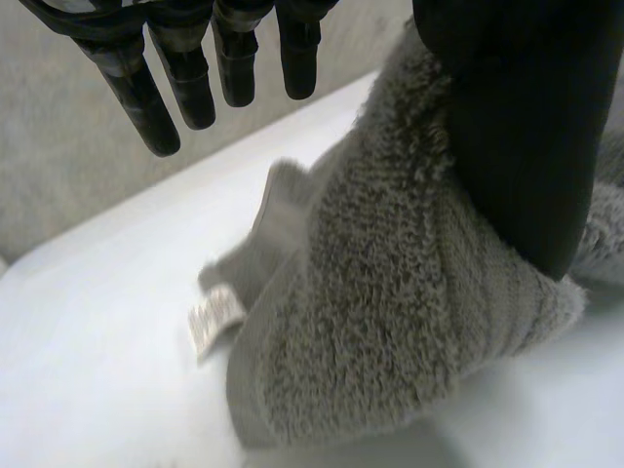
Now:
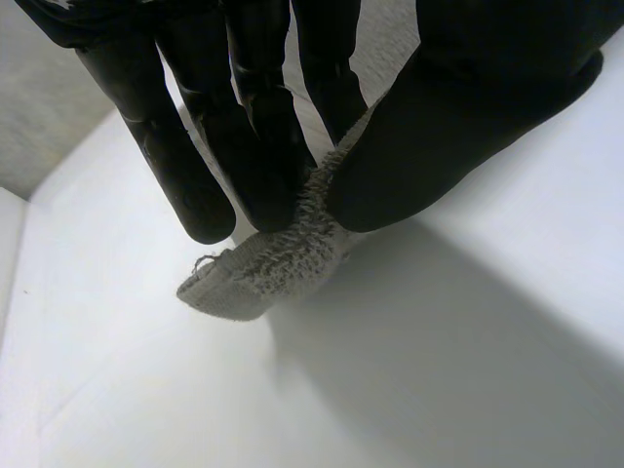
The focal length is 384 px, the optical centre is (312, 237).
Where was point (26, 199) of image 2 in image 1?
[10, 263]
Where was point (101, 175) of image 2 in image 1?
[78, 272]
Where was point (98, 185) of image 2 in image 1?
[70, 282]
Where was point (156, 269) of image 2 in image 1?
[56, 436]
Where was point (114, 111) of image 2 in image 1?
[125, 200]
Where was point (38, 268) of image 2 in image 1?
out of view
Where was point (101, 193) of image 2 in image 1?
[67, 294]
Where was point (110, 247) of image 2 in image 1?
[36, 372]
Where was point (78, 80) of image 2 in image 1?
[101, 166]
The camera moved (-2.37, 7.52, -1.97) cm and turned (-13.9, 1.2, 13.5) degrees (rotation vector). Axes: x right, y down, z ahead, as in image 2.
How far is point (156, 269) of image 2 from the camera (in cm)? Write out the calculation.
Same point in image 1: (56, 436)
Lens distortion: small
With the camera's turn undone = (56, 436) rotated by (13.9, -1.2, -13.5) degrees = (110, 380)
Parallax in y = 380 - 269 = 111 px
Pixels from centre = 380 - 237 = 143 px
Depth = (focal length × move down - pixels from centre × move ahead) / parallax = (384 × 7.52 - 143 × (-1.97)) / 111 = (2887.68 - (-281.71)) / 111 = 3169.39 / 111 = 28.6 cm
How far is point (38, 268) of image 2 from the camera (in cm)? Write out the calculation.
Same point in image 1: out of view, so can't triangulate
Depth ≈ 42.9 cm
